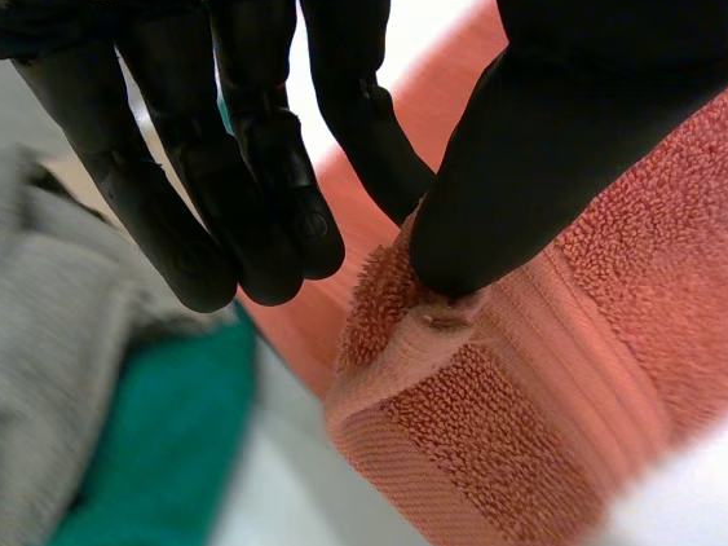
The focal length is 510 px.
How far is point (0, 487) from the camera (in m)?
0.230
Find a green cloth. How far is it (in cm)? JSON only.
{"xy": [145, 513], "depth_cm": 23.0}
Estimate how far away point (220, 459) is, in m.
0.240
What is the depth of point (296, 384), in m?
0.262
